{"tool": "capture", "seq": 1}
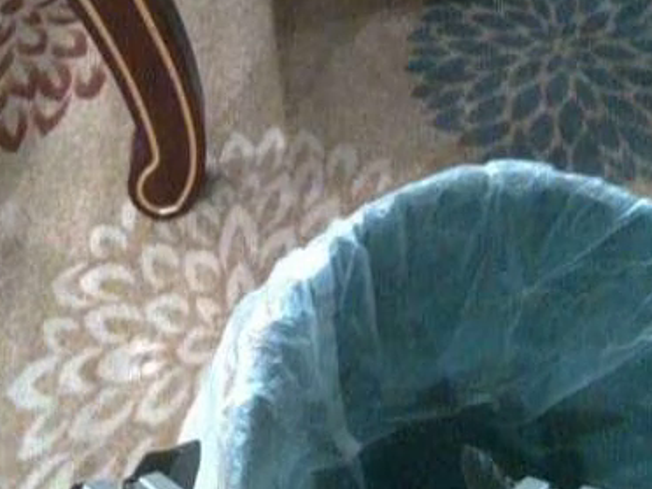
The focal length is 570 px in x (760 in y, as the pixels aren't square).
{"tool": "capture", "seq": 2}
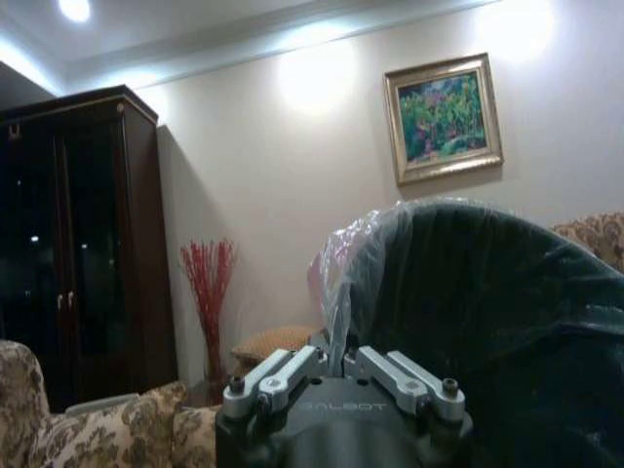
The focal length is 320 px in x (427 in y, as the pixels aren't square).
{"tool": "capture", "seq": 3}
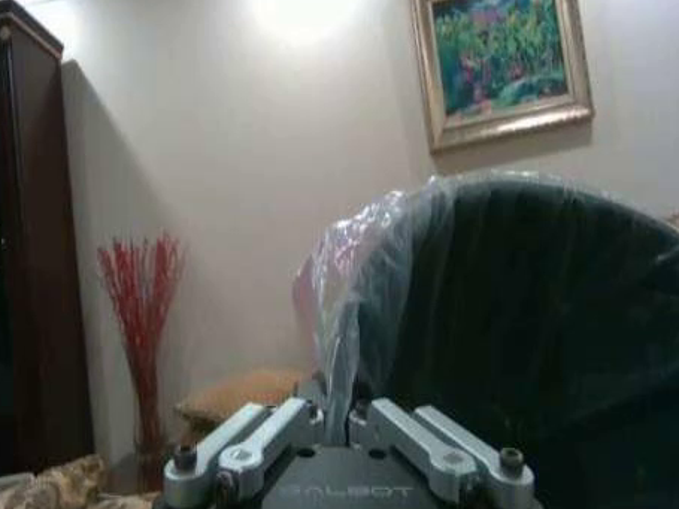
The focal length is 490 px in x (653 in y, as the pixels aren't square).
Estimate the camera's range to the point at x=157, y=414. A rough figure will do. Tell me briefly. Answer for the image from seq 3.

The point at x=157, y=414 sits about 208 cm away.

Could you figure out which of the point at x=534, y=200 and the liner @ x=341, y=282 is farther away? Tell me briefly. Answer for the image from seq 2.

I'd go with the point at x=534, y=200.

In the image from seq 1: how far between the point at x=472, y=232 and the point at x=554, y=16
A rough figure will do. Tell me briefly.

55 cm or so.

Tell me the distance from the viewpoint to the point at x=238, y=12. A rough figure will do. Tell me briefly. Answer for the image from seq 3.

It's 236 cm away.

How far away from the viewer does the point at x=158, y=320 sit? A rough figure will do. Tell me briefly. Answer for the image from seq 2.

I'd say 214 cm.

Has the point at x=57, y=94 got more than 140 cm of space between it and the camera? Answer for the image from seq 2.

yes

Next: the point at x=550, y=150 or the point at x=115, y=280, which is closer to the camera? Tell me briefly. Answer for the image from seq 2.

Looks like the point at x=115, y=280.

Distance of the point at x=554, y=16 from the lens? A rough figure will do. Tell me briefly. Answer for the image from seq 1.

That's 72 cm.

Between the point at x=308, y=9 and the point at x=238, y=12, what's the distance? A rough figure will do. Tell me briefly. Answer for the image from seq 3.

About 35 cm apart.

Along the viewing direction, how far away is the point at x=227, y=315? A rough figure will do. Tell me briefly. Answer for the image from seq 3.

The point at x=227, y=315 sits about 230 cm away.

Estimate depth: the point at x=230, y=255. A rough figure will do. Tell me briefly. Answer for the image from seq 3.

The point at x=230, y=255 sits about 231 cm away.

